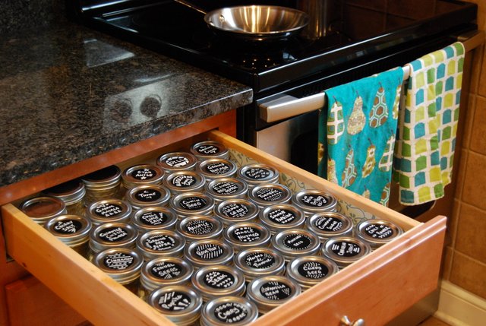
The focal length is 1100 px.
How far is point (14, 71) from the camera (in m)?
1.985
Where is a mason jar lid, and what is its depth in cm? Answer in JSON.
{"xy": [218, 281], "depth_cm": 155.9}
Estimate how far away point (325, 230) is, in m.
1.680
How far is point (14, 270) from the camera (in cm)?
172.2
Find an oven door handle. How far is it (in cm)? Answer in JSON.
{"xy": [290, 106], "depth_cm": 191.6}
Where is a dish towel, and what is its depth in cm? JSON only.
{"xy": [428, 125], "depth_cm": 220.0}
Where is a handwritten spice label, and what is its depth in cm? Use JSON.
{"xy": [231, 312], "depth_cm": 149.5}
